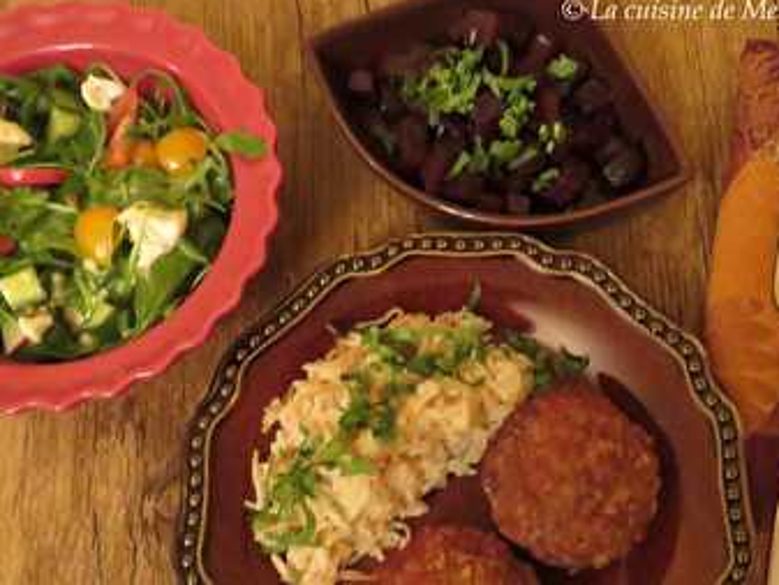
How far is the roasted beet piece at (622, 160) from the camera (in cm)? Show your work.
Edge pixels: (619, 137), (619, 189)
Real size ≈ 2.3 cm
Size in the image = 189 − 137 = 52 px
Focal length ≈ 1490 px
Depth = focal length × real size ÷ size in the image = 1490 × 2.3 ÷ 52 = 65.9 cm
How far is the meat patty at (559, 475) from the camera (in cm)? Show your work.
Edge pixels: (570, 382), (570, 569)
Real size ≈ 7.4 cm
Size in the image = 569 − 382 = 187 px
Depth = focal length × real size ÷ size in the image = 1490 × 7.4 ÷ 187 = 59.0 cm
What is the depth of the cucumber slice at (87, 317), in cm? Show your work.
Edge pixels: (66, 317), (115, 308)
Real size ≈ 2.1 cm
Size in the image = √((115 − 66)² + (317 − 308)²) = 50 px
Depth = focal length × real size ÷ size in the image = 1490 × 2.1 ÷ 50 = 62.6 cm
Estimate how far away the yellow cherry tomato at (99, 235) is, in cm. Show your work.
Edge pixels: (99, 205), (99, 266)
Real size ≈ 2.5 cm
Size in the image = 266 − 205 = 61 px
Depth = focal length × real size ÷ size in the image = 1490 × 2.5 ÷ 61 = 61.1 cm
